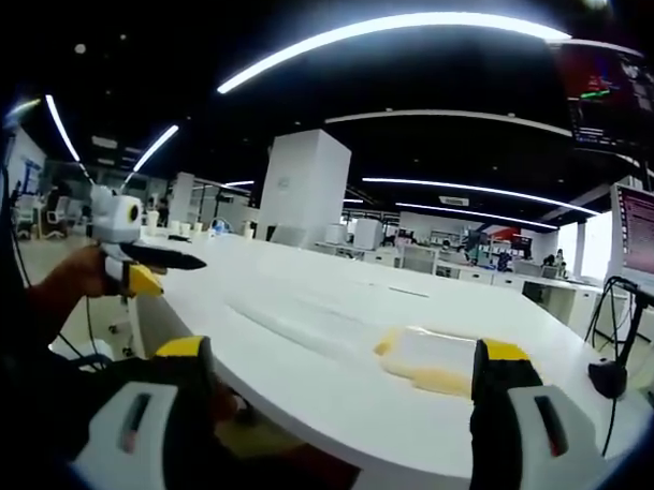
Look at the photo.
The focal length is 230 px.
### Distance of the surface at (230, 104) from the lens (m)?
Approx. 2.882 meters.

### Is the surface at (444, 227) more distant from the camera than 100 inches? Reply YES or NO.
YES.

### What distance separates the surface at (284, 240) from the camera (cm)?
Approx. 218.0 centimeters.

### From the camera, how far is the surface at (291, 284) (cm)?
Approx. 58.0 centimeters.

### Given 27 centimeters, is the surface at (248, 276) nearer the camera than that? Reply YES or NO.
NO.

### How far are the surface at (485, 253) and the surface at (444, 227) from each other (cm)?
Approx. 132.8 centimeters.

